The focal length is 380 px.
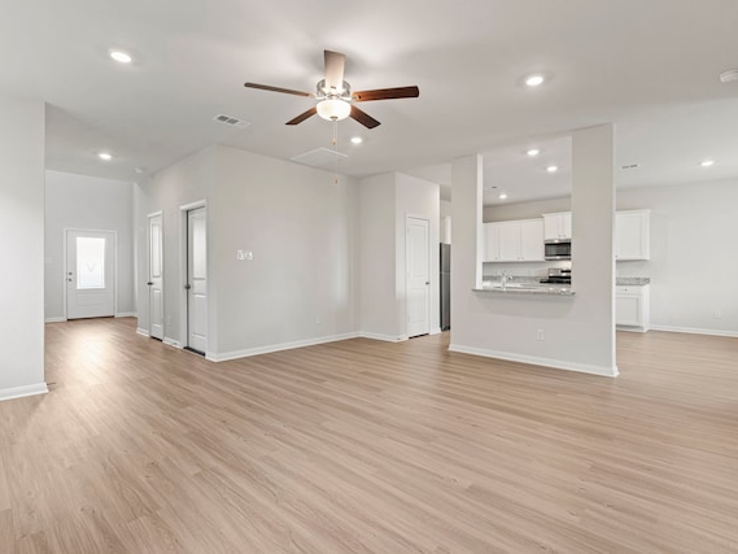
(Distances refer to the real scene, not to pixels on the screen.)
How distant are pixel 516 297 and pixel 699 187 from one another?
16.4 feet

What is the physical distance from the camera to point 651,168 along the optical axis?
6.15 m

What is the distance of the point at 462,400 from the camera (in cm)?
354

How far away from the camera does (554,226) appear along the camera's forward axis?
821cm

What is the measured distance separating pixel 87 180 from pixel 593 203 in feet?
35.0

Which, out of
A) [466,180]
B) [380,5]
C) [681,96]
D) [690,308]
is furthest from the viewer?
[690,308]

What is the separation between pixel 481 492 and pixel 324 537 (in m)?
0.89

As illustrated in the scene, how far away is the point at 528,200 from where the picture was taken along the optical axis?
8912mm

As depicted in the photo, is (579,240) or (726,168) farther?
(726,168)

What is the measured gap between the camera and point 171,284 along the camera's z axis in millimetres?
6073

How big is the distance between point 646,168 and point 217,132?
21.4ft

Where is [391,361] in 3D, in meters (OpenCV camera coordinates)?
(0.29, 1.12, 5.06)

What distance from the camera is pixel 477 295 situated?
17.8ft

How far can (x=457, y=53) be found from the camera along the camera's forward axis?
9.35 feet

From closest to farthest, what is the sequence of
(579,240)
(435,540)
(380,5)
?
(435,540) → (380,5) → (579,240)

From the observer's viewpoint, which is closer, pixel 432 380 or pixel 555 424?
pixel 555 424

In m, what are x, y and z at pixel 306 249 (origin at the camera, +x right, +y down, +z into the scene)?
(-1.01, -0.44, 6.16)

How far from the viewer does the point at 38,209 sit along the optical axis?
12.3 ft

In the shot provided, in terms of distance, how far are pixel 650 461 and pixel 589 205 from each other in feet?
9.67

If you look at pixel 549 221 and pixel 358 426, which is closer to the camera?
pixel 358 426

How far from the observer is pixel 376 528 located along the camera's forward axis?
179 cm

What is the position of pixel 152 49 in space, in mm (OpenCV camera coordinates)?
(-1592, -1668, 2791)

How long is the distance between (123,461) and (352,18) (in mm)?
3193
